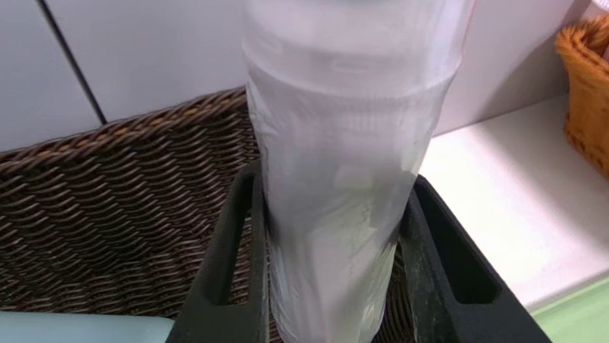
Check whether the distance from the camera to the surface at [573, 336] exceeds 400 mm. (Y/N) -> N
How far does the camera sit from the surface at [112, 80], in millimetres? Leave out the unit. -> 223
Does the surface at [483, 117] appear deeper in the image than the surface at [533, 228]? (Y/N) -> Y
